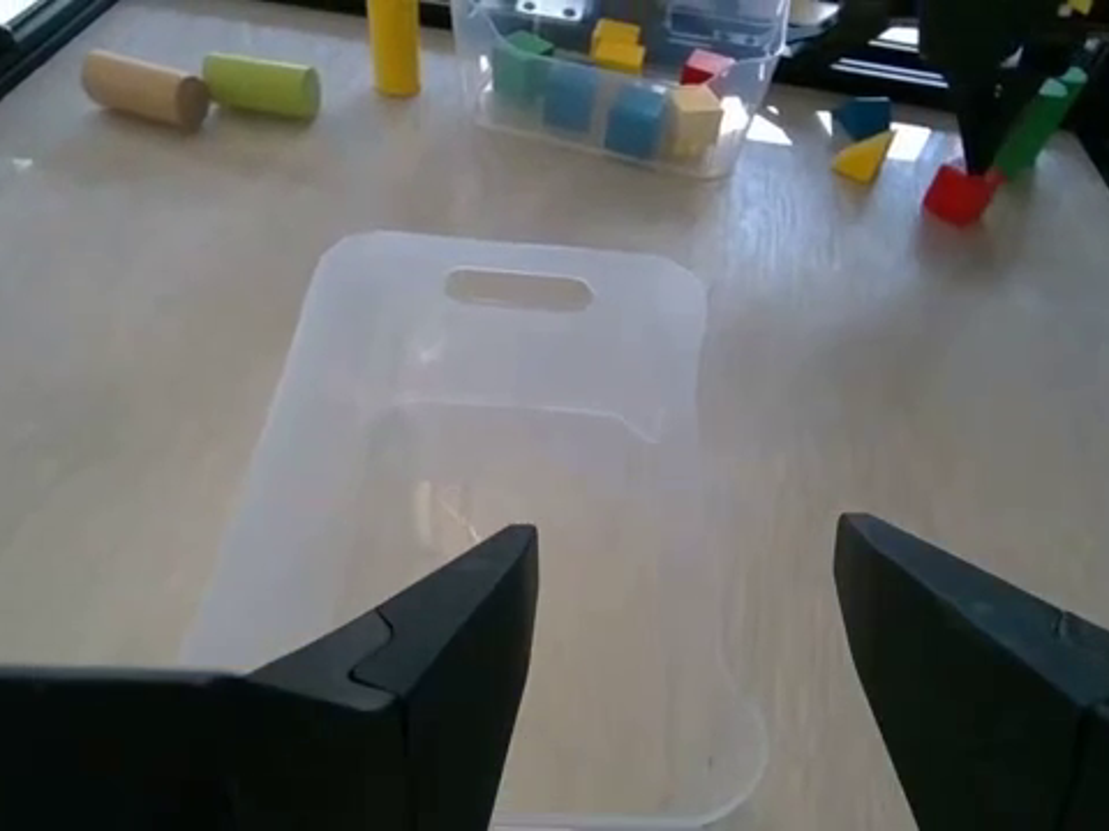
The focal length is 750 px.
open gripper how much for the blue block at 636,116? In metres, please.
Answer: The blue block at 636,116: about 0.034 m.
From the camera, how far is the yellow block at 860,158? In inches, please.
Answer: 19.1 in, roughly.
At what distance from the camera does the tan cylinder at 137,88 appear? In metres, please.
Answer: That's 0.418 m.
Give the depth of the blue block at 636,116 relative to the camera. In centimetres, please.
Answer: Close to 44.9 cm.
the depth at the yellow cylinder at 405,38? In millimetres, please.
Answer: Roughly 465 mm from the viewpoint.
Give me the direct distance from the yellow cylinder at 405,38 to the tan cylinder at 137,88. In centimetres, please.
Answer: Somewhere around 15.7 cm.
